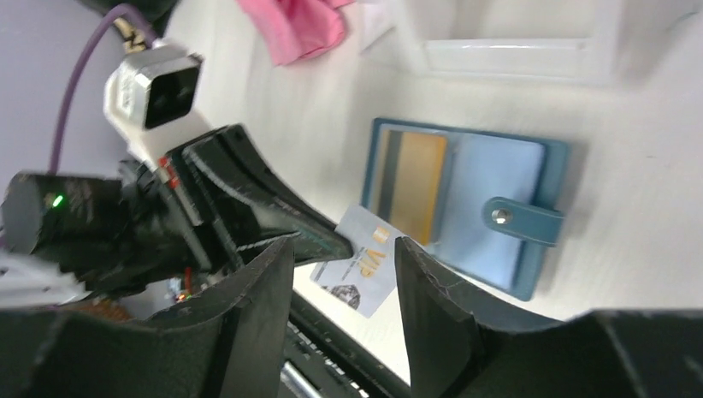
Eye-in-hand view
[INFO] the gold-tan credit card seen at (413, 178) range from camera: 291 mm
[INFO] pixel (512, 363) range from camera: 49 mm
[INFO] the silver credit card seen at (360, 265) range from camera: 239 mm
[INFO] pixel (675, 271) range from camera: 203 mm
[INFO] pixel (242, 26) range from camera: 443 mm
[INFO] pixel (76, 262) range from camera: 246 mm
